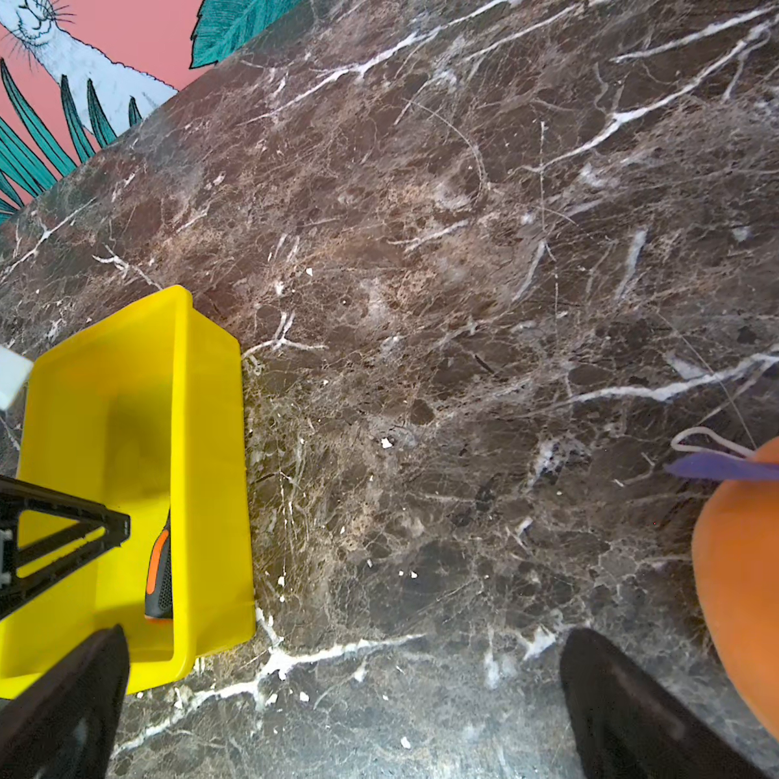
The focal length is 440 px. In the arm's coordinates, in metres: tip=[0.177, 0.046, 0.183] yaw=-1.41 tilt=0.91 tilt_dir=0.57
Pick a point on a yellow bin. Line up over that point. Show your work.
Yellow bin: pixel (132, 439)
Going straight down, the gripper lands at: (480, 601)
Error right in the image ≈ -0.293 m
Error up in the image ≈ 0.121 m
Image right, in the arm's axes = (cos(yaw), sin(yaw)) = (cos(-1.41), sin(-1.41)) = (0.160, -0.987)
Image up, in the arm's axes = (-sin(yaw), cos(yaw)) = (0.987, 0.160)
Move = error right × image right + error up × image up = -0.293 × (0.160, -0.987) + 0.121 × (0.987, 0.160) = (0.073, 0.309) m
Target = tip + move = (0.177, 0.046) + (0.073, 0.309) = (0.250, 0.355) m
Distance to move = √(0.073² + 0.309²) = 0.318 m
Already lined up (within 0.02 m)? 0.318 ≥ 0.02, so no
